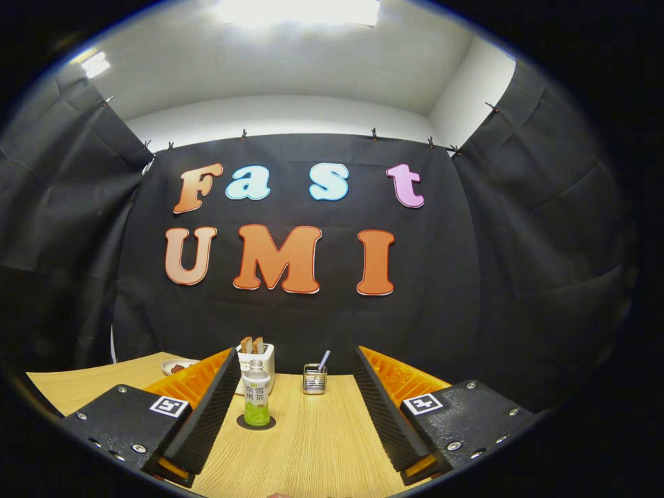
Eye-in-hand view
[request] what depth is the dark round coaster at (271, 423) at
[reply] 12.9 inches.
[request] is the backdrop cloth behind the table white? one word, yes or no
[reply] No
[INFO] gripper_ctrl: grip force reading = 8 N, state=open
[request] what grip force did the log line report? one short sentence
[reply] The log reports a grip force of 8 N.
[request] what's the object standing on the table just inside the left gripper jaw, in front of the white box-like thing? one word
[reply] Bottle
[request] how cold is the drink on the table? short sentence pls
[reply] I can't tell the drink's temperature from a photo.
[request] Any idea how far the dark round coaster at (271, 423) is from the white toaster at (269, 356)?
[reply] 10.5 inches.
